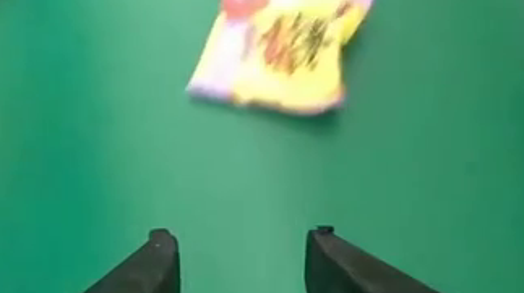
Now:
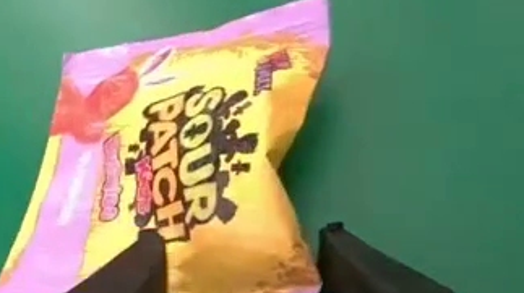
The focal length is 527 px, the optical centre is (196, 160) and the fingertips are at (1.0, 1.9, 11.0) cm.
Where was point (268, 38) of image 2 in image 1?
out of view
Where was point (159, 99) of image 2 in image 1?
[276, 9]
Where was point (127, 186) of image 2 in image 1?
[262, 44]
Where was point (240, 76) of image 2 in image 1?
[324, 11]
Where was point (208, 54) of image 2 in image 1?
out of view
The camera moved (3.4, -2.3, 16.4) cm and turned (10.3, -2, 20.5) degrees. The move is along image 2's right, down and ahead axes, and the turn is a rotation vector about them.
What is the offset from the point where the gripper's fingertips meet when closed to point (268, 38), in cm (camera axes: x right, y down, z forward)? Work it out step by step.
Match in image 1: out of view, so can't triangulate
Depth by eye ≈ 11.9 cm
Right of the camera = (x − centre x) × depth / focal length = (268 − 196) × 11.9 / 527 = 1.6 cm
Down from the camera = (y − centre y) × depth / focal length = (38 − 160) × 11.9 / 527 = -2.8 cm
From the fingertips = (right, down, depth) − fingertips = (1.6, -2.8, 11.9) − (1.0, 1.9, 11.0) = (0.6, -4.7, 0.9) cm
Between the fingers? no
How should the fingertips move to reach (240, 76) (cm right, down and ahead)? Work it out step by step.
Match in image 1: (324, 11)
Lens distortion: too large to triangulate
Depth by eye ≈ 11.2 cm
Right of the camera = (x − centre x) × depth / focal length = (240 − 196) × 11.2 / 527 = 0.9 cm
Down from the camera = (y − centre y) × depth / focal length = (76 − 160) × 11.2 / 527 = -1.8 cm
From the fingertips = (right, down, depth) − fingertips = (0.9, -1.8, 11.2) − (1.0, 1.9, 11.0) = (-0.1, -3.7, 0.2) cm
Between the fingers? no
